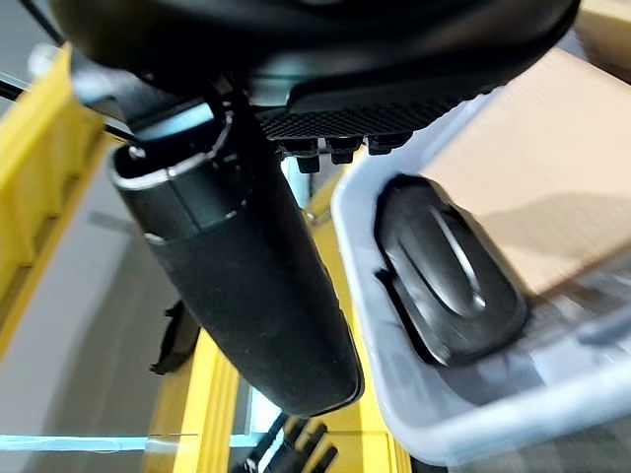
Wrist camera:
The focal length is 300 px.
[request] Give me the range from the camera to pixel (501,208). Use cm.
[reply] approximately 36.9 cm
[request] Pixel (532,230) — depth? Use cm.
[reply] approximately 33.2 cm
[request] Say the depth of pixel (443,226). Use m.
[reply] approximately 0.414 m
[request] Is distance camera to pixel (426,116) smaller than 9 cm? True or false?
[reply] true
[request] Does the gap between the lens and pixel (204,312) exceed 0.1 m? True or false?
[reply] false
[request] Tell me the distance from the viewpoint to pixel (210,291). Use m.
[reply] approximately 0.068 m
